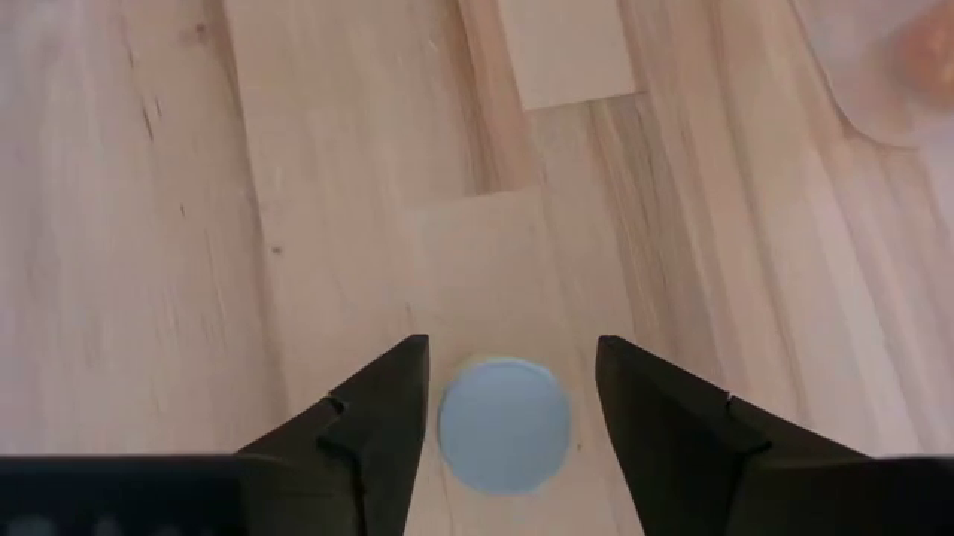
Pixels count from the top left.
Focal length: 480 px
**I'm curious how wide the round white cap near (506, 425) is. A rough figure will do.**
around 1 in

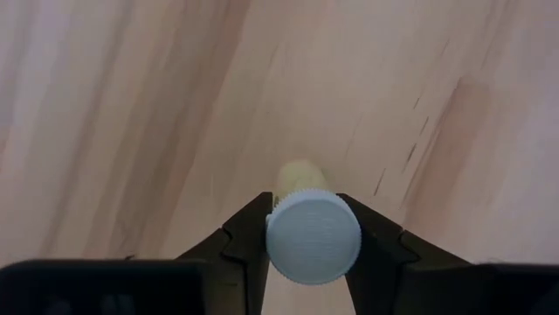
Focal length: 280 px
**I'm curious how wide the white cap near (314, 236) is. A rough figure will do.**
around 1 in

